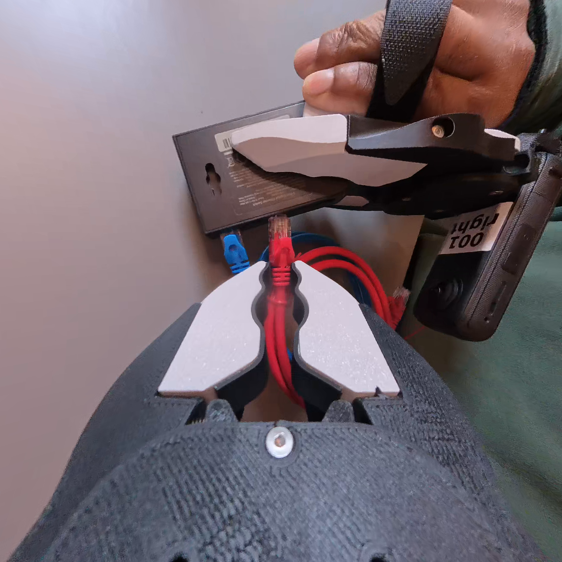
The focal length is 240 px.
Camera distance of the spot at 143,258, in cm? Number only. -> 13.8
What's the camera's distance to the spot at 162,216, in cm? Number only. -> 14.3
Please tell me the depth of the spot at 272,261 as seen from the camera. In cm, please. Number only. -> 13.4
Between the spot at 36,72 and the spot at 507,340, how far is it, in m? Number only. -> 0.364
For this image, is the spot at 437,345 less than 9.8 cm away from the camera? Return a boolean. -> false
